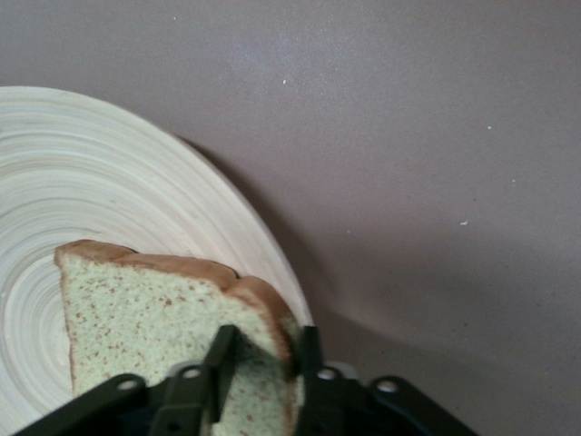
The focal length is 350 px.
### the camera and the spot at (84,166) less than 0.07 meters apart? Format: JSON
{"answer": false}

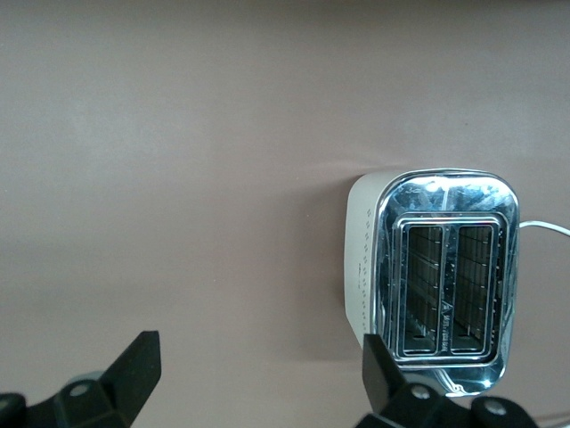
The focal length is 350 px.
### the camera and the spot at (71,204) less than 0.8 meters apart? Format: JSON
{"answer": true}

